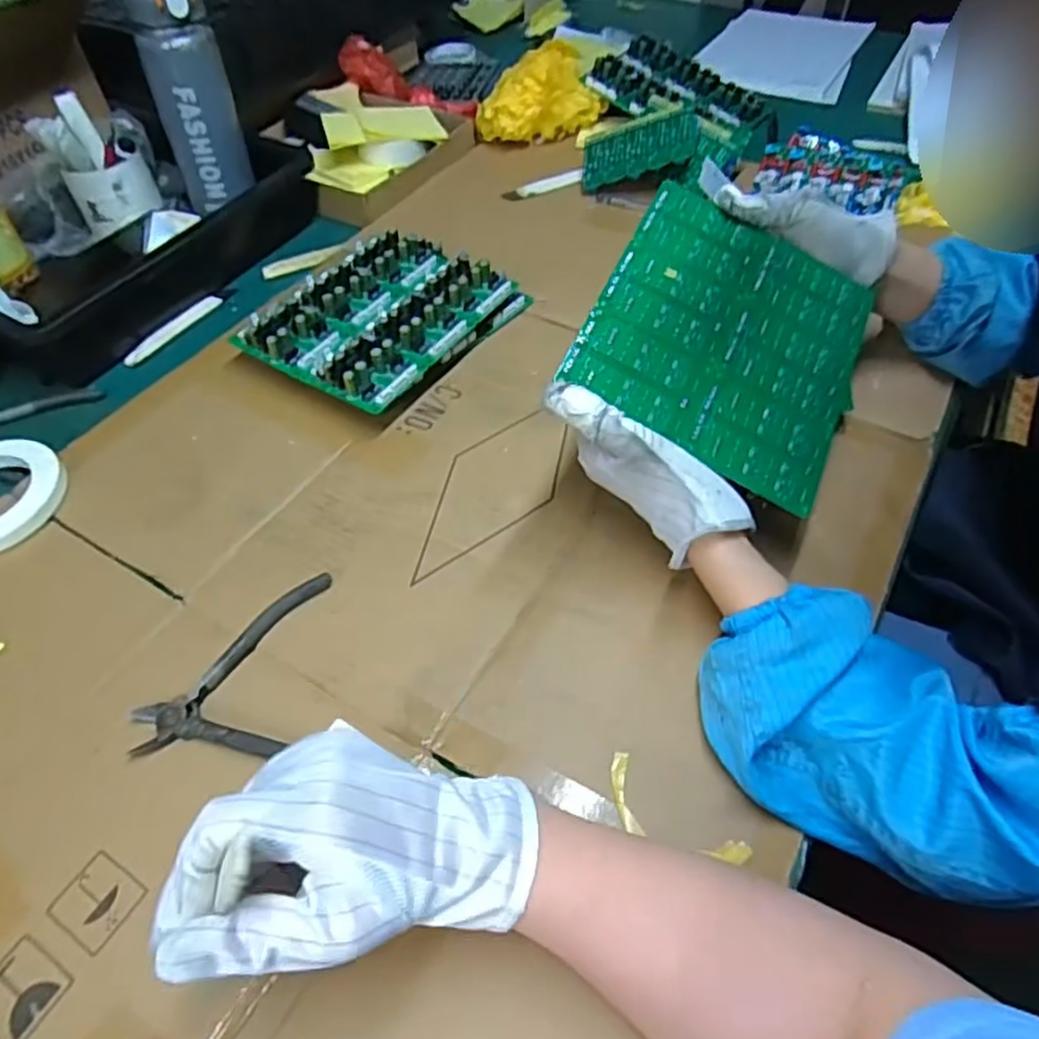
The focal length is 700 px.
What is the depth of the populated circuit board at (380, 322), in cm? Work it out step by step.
Endpoints: (233, 343), (530, 299)
Physical size ≈ 27.6 cm
Apparent size = √((530 − 233)² + (343 − 299)²) = 300 px
Distance from the camera = focal length × physical size / apparent size = 700 × 27.6 / 300 = 64.4 cm
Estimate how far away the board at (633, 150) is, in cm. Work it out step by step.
Endpoints: (582, 165), (700, 129)
Physical size ≈ 14.0 cm
Apparent size = √((700 − 582)² + (165 − 129)²) = 123 px
Distance from the camera = focal length × physical size / apparent size = 700 × 14.0 / 123 = 79.7 cm
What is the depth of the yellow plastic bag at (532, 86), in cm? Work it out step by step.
Endpoints: (474, 128), (583, 71)
Physical size ≈ 15.6 cm
Apparent size = √((583 − 474)² + (128 − 71)²) = 123 px
Distance from the camera = focal length × physical size / apparent size = 700 × 15.6 / 123 = 88.8 cm
